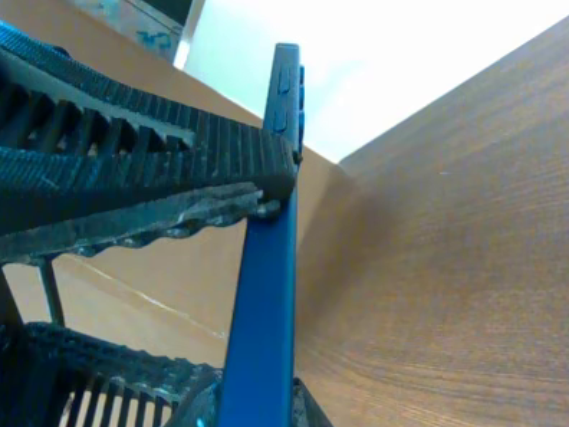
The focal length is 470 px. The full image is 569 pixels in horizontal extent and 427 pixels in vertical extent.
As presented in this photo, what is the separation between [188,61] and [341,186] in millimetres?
364

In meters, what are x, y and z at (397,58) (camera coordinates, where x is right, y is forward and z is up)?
(0.153, 0.652, 0.212)

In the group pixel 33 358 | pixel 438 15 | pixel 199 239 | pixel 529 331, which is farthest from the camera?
pixel 199 239

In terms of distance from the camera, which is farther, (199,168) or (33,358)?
(33,358)

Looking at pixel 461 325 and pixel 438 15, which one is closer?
pixel 461 325

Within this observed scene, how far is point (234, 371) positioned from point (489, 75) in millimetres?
611

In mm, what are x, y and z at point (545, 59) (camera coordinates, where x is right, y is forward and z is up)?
(270, 504, 160)

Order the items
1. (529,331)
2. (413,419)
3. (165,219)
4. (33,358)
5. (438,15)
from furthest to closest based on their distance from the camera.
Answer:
(438,15) > (413,419) > (529,331) > (33,358) > (165,219)

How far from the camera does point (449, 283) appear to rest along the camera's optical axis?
438 millimetres

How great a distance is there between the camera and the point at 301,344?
2.115 ft

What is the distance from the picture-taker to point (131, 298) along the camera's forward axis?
765 mm

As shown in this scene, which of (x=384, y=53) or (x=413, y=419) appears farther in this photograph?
(x=384, y=53)

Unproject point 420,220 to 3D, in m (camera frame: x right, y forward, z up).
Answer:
(0.154, 0.546, -0.009)

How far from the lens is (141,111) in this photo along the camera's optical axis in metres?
0.076

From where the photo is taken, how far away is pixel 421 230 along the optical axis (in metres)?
0.530

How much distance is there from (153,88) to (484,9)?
0.563 meters

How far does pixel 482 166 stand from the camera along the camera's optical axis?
0.498 m

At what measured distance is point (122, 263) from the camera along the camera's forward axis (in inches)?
30.34

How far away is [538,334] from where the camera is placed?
324 millimetres

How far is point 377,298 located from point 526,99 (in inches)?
10.15

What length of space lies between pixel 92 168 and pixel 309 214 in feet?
2.766

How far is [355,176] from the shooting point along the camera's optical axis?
82.1cm

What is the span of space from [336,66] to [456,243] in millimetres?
367
